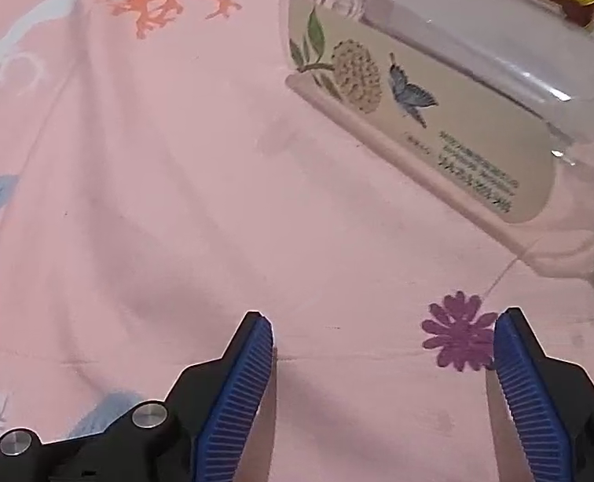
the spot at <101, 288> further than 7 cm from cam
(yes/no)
yes
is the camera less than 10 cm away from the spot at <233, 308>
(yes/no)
no
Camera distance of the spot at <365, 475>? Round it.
I'd estimate 12 cm.
